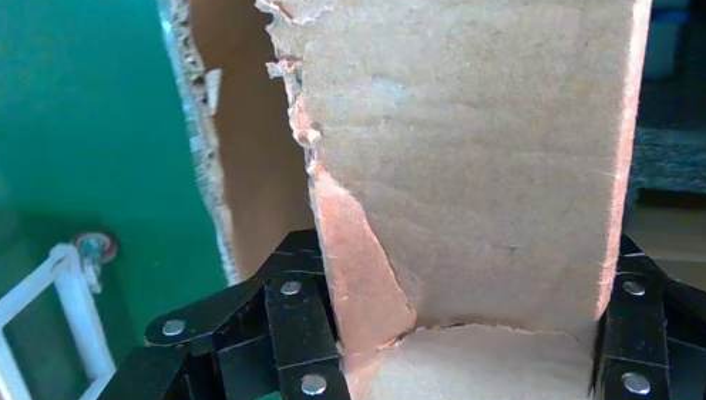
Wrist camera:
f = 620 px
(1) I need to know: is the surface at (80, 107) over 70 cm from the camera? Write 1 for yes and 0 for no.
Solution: 1
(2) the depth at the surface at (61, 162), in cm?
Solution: Around 134.7 cm
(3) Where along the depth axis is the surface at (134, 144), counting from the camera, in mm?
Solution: Around 1261 mm
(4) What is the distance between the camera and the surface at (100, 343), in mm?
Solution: Around 1421 mm
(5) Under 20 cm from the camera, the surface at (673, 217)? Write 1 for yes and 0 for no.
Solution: 0
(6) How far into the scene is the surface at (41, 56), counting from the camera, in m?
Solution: Around 1.186 m
